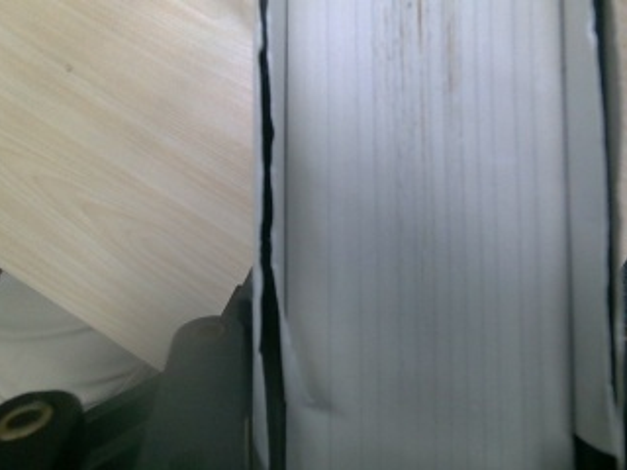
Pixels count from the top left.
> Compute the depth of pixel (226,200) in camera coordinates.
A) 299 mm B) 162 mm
A
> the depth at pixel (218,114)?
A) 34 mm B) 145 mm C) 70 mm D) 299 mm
D
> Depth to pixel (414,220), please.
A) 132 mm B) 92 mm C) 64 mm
C
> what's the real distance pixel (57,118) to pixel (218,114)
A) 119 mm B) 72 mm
A
